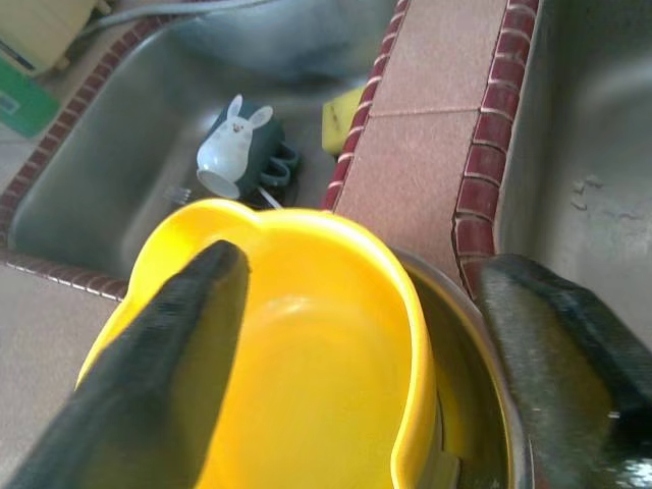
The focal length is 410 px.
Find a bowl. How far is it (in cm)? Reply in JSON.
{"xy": [329, 401], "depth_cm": 14.7}
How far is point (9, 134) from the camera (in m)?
0.528
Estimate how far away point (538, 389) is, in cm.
7.7
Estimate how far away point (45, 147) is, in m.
0.466
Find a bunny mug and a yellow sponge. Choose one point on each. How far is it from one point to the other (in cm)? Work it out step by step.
Bunny mug: pixel (246, 153), depth ≈ 45.4 cm
Yellow sponge: pixel (338, 112), depth ≈ 46.0 cm
Offset across the image ≈ 11.3 cm
Depth offset = 46.0 - 45.4 = 0.6 cm
Total distance = √(offset across the image² + depth offset²) = √(11.3² + 0.6²) = 11.3 cm
